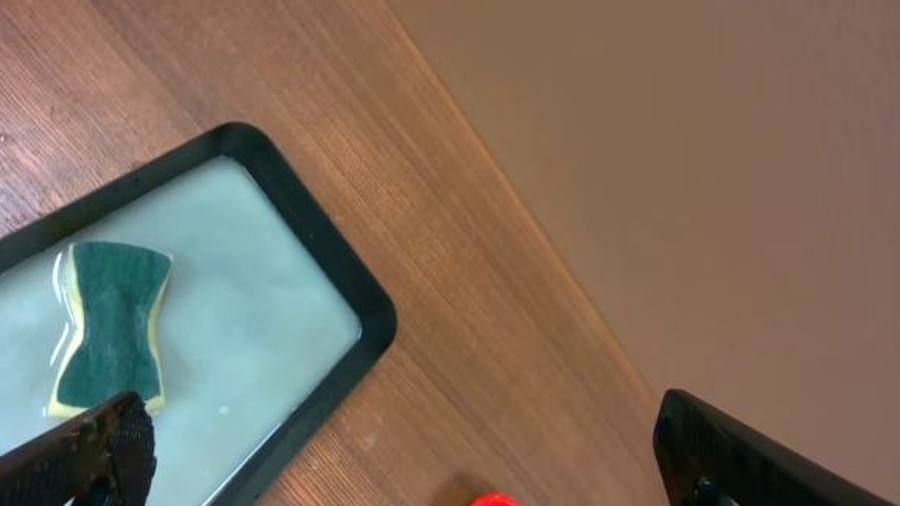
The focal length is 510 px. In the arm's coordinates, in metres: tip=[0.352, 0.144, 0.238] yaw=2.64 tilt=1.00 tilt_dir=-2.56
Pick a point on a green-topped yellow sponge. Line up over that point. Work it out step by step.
Green-topped yellow sponge: pixel (117, 271)
Spot straight below the gripper: (141, 433)
Offset right in the picture ≈ -0.032 m
Offset up in the picture ≈ 0.082 m
Picture right, in the arm's axes = (cos(yaw), sin(yaw)) = (cos(2.64), sin(2.64)) = (-0.877, 0.481)
Picture up, in the arm's axes = (-sin(yaw), cos(yaw)) = (-0.481, -0.877)
Move = offset right × picture right + offset up × picture up = -0.032 × (-0.877, 0.481) + 0.082 × (-0.481, -0.877) = (-0.011, -0.087) m
Target = tip + move = (0.352, 0.144) + (-0.011, -0.087) = (0.341, 0.057) m
Distance to move = √((-0.011)² + (-0.087)²) = 0.088 m
Lined up to begin with (within 0.02 m)? 0.088 ≥ 0.02, so no
